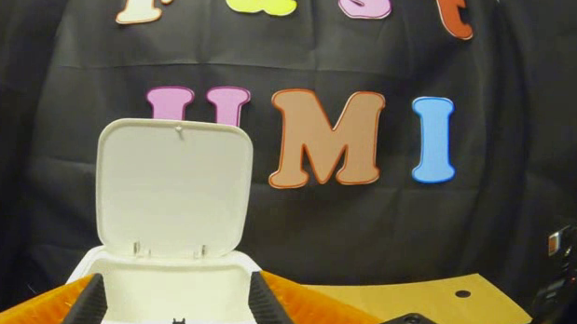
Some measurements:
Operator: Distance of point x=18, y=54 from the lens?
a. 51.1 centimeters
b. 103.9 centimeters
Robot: a
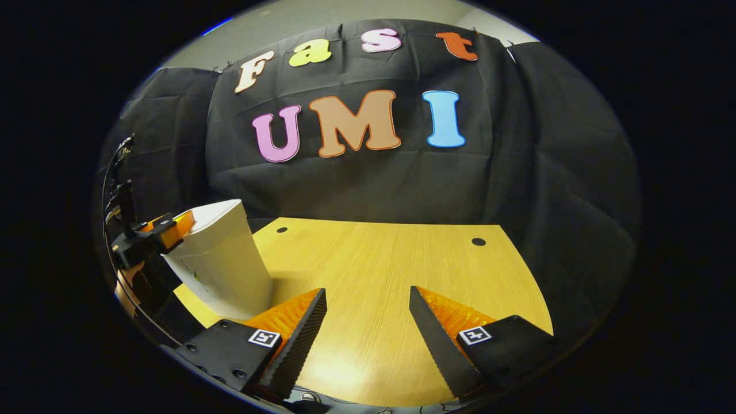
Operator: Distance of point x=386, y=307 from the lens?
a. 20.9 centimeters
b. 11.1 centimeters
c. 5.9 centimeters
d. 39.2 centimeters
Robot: d
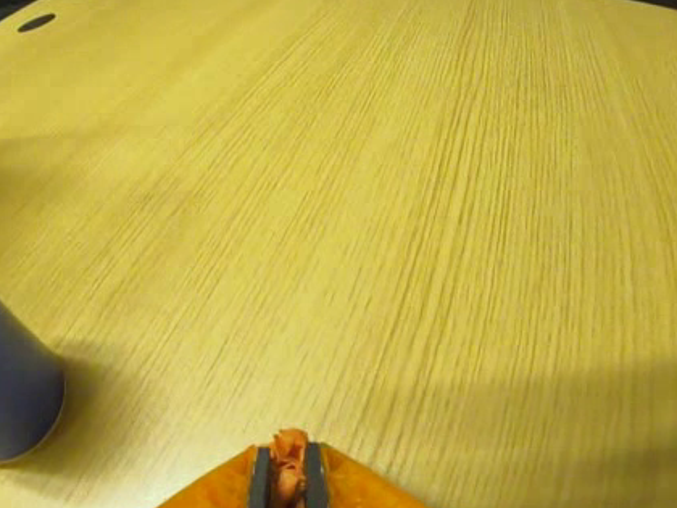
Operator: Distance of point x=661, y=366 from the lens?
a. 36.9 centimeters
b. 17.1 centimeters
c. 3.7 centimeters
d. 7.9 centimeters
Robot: b
